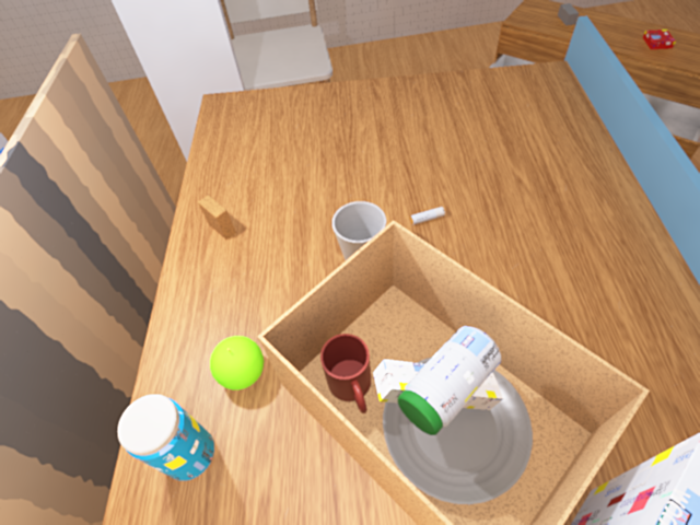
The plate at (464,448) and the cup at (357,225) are forty-one centimetres apart.
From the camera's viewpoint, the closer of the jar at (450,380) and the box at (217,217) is the jar.
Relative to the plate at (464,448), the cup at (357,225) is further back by twenty centimetres.
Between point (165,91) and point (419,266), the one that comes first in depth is point (419,266).
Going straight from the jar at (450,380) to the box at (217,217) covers fifty-three centimetres.
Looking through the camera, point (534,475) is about sixty-two centimetres away.
